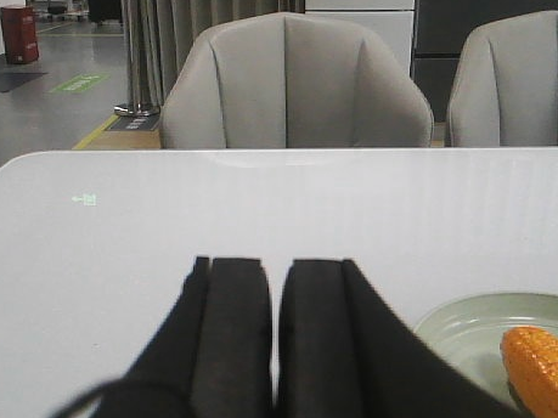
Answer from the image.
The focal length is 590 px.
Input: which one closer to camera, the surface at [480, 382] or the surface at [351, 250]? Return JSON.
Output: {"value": "surface at [480, 382]"}
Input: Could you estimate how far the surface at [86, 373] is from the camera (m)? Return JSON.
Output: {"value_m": 0.427}
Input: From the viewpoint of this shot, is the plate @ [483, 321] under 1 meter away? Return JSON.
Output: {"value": true}
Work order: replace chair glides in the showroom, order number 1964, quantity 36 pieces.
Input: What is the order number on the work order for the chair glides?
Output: The order number is 1964.
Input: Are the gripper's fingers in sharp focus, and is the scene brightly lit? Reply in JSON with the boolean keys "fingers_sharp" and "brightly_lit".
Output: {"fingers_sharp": false, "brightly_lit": true}
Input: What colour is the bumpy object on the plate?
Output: The bumpy object is orange.
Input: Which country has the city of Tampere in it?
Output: Tampere is in Finland.
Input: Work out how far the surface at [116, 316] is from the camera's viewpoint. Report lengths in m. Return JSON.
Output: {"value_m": 0.490}
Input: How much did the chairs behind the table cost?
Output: I can't tell from the photo what the chairs cost.
